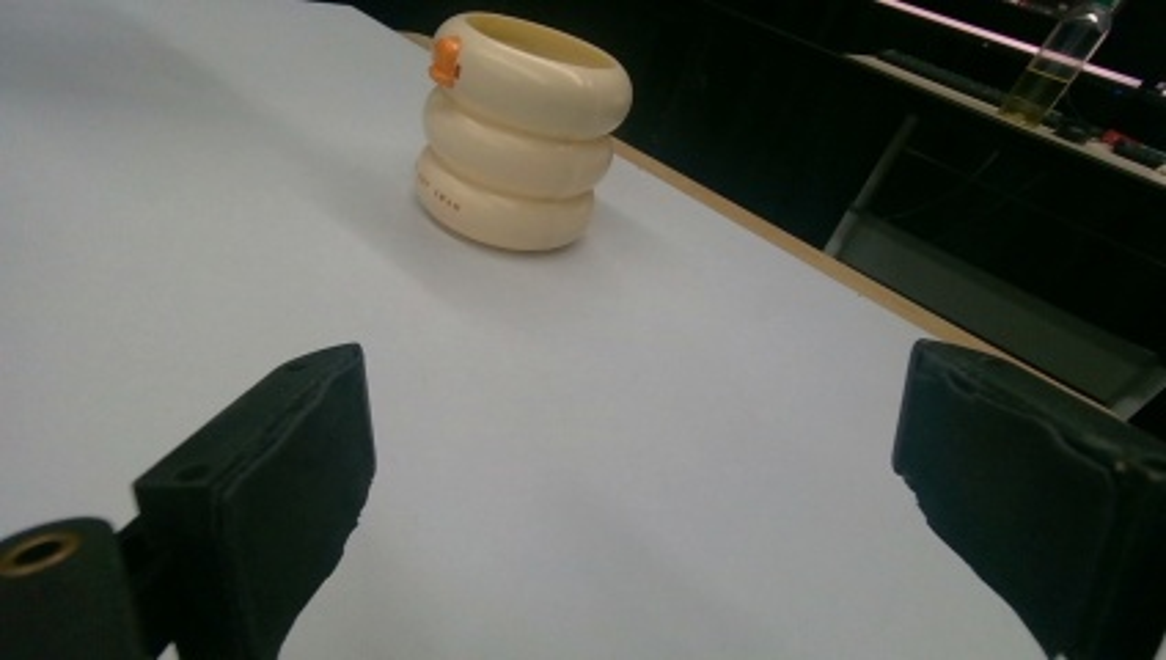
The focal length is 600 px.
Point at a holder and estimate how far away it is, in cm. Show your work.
Position in the image: (521, 130)
Edge pixels: (428, 106), (608, 166)
Size in pixels = √((608 − 428)² + (166 − 106)²) = 190 px
True size ≈ 9.5 cm
Distance from the camera = focal length × true size / size in pixels = 600 × 9.5 / 190 = 30.0 cm
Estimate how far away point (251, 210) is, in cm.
28.3
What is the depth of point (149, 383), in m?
0.190
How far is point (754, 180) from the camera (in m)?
1.698
